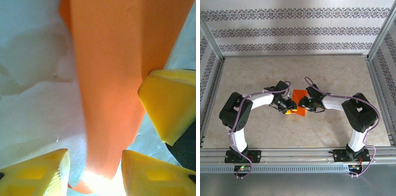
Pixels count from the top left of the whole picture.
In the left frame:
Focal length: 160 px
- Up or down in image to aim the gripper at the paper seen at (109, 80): up
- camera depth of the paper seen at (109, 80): 10 centimeters
